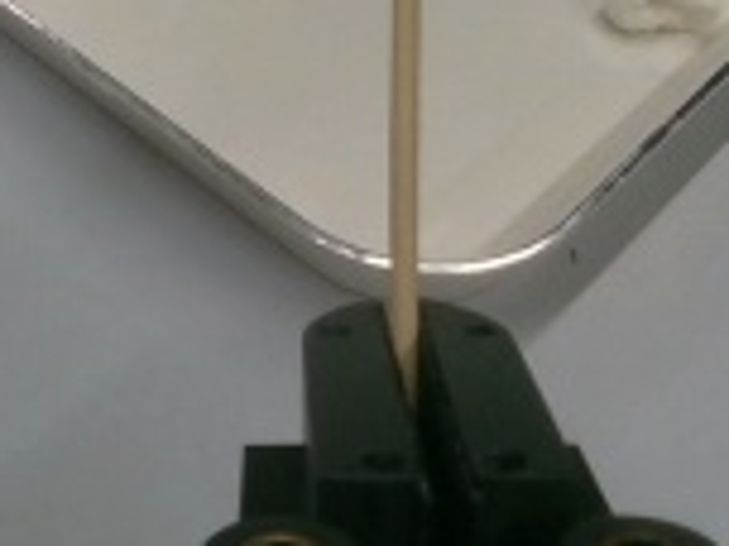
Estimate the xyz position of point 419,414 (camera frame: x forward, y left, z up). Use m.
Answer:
(0.094, -0.005, -0.013)

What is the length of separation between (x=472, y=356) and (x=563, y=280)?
0.307 feet

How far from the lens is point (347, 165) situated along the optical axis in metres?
0.192

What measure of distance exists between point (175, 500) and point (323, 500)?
78 millimetres

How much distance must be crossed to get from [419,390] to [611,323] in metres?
0.091

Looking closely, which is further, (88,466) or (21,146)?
(21,146)

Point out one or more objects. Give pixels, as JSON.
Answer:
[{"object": "skewer", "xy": [405, 45]}]

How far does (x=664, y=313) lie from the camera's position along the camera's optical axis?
0.596 feet

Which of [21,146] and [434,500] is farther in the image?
[21,146]

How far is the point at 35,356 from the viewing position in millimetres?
161

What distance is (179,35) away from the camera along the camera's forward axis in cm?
20.7

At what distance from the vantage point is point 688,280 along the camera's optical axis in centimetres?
18.7

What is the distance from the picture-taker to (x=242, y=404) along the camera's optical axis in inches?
6.31

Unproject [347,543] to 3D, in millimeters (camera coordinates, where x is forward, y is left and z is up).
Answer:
(72, 1, -19)

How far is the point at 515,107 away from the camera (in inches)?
8.10

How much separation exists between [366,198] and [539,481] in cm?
11.6

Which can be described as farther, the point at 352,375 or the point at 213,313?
the point at 213,313

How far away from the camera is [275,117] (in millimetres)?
197
